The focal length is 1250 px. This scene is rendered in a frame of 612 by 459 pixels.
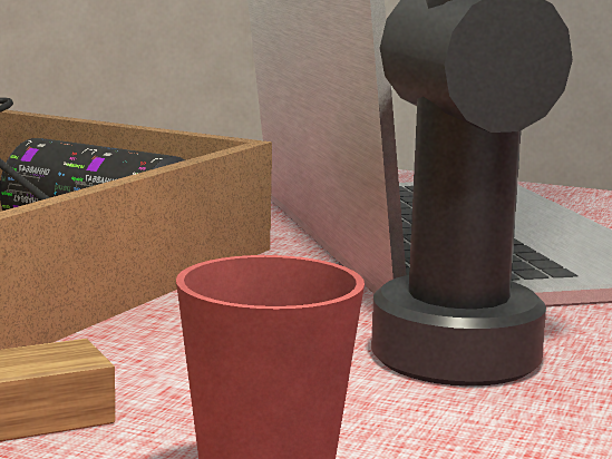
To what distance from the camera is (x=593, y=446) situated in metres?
0.55

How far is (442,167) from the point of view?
610 mm

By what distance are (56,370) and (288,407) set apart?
0.437 ft

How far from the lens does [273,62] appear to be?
0.91m

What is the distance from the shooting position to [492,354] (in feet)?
2.00

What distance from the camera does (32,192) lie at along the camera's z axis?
0.72m

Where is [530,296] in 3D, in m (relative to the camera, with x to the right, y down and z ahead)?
(0.115, 0.035, 0.645)

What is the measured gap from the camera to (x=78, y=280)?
674 millimetres

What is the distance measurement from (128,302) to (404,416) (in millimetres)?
208

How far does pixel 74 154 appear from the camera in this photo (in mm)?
808

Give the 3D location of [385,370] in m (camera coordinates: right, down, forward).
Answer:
(0.040, 0.071, 0.635)

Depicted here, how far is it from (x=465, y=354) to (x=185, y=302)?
195mm

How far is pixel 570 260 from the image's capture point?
0.81m

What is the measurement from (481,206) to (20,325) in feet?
0.79
